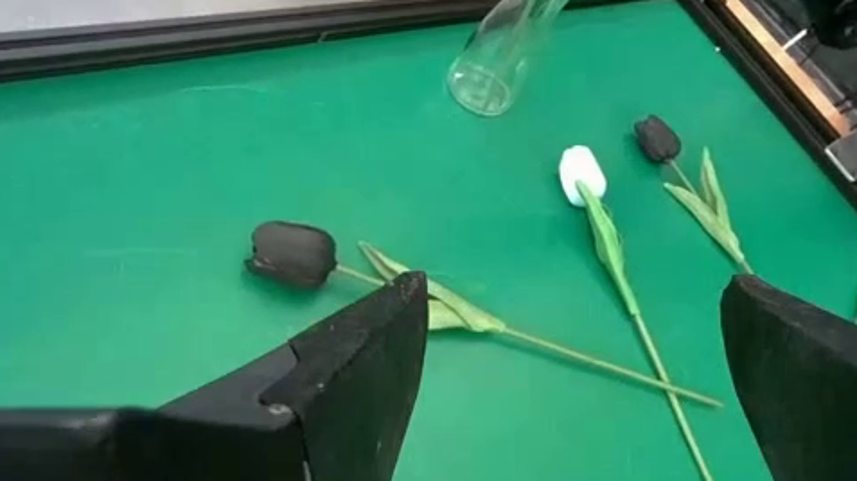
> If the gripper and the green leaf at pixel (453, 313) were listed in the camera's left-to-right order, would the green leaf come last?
no
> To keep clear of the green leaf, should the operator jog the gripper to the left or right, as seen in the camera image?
right
